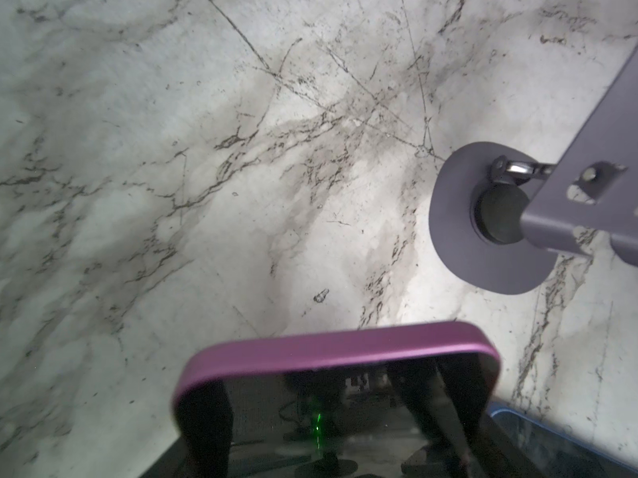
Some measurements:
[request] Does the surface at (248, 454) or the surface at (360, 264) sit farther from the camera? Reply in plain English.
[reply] The surface at (360, 264) is deeper.
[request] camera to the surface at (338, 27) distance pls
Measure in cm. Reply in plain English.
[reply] 15.4 cm from the camera.
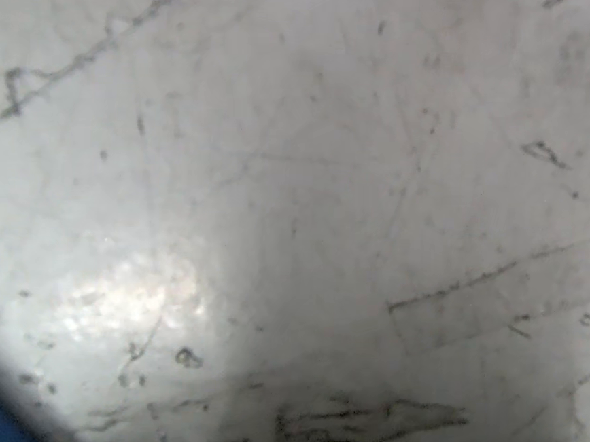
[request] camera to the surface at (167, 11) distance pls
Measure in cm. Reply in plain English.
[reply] 7.0 cm from the camera.
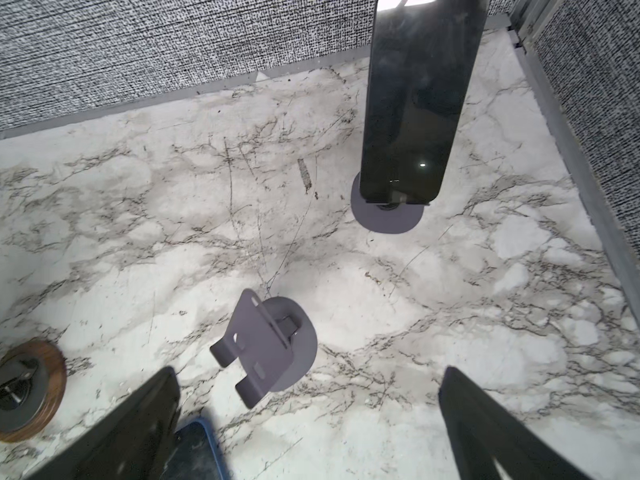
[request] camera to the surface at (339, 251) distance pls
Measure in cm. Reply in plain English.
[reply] 30.9 cm from the camera.
